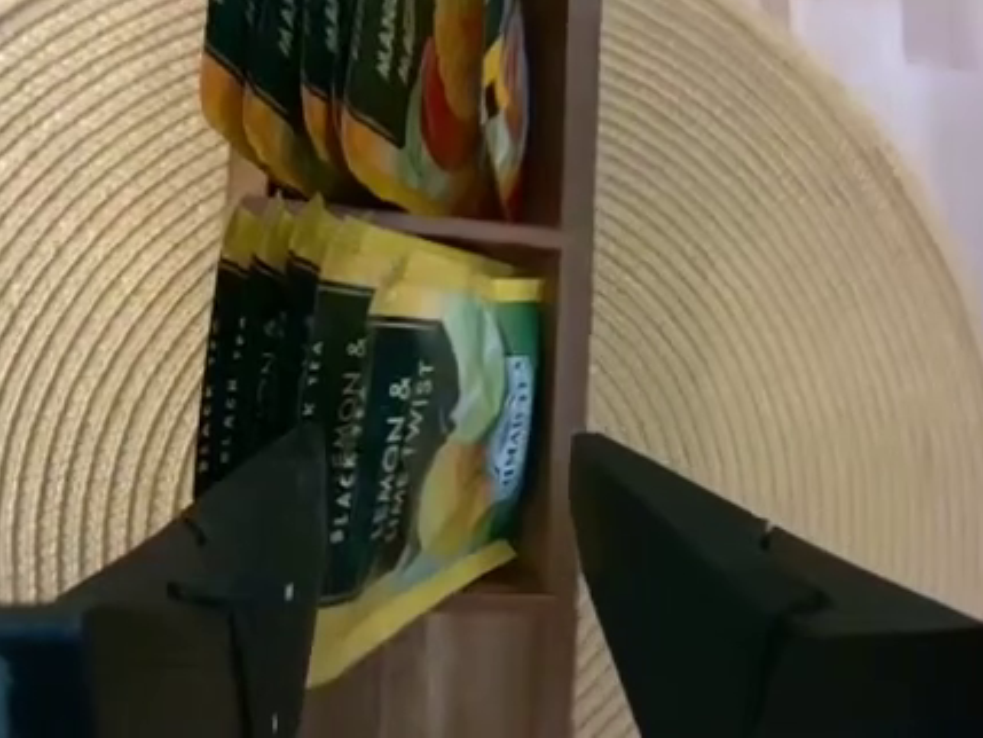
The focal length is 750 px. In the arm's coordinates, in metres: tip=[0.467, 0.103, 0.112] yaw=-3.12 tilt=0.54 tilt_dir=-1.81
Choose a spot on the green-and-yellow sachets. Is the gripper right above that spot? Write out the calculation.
Green-and-yellow sachets: at (397, 429)
Going straight down, the gripper lands at: (434, 462)
Error right in the picture ≈ -0.007 m
Error up in the picture ≈ 0.006 m
Picture right, in the arm's axes = (cos(yaw), sin(yaw)) = (cos(-3.12), sin(-3.12)) = (-1.000, -0.022)
Picture up, in the arm's axes = (-sin(yaw), cos(yaw)) = (0.022, -1.000)
Move = error right × picture right + error up × picture up = -0.007 × (-1.000, -0.022) + 0.006 × (0.022, -1.000) = (0.007, -0.006) m
New position = tip + move = (0.467, 0.103) + (0.007, -0.006) = (0.474, 0.097) m
Length of the move = √(0.007² + (-0.006)²) = 0.009 m
Lined up (within 0.02 m)? 0.009 < 0.02, so yes
